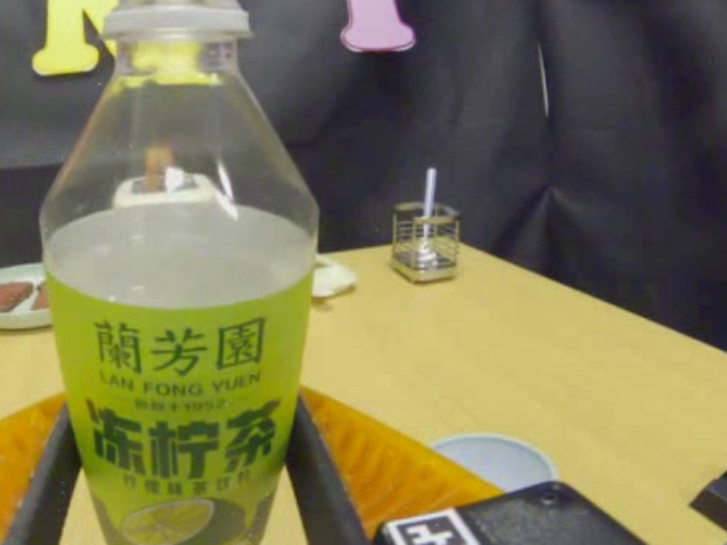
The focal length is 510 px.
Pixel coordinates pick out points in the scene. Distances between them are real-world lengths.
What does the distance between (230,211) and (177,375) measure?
1.45 inches

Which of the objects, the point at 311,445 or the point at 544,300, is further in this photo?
the point at 544,300

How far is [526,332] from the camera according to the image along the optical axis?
0.524 m

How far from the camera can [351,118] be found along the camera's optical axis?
0.888 meters

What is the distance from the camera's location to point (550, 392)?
40.0 centimetres

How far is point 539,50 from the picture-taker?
1.044 m

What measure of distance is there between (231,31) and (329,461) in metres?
0.108

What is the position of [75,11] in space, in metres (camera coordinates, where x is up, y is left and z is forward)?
(0.498, 0.449, 0.645)

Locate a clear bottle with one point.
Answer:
[182, 247]

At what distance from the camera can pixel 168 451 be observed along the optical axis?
99 millimetres

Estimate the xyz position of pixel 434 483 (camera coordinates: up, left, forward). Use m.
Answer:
(-0.053, -0.020, 0.103)

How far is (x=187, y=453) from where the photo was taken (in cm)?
10.0

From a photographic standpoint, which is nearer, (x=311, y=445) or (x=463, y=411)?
(x=311, y=445)

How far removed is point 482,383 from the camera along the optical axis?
1.401 ft

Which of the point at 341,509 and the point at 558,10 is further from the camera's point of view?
the point at 558,10

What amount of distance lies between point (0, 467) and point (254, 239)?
82 millimetres

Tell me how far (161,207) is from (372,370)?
0.390 metres

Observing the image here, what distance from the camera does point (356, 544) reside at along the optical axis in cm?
8.2

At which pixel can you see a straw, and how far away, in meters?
[431,190], 0.719 meters

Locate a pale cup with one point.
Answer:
(495, 458)
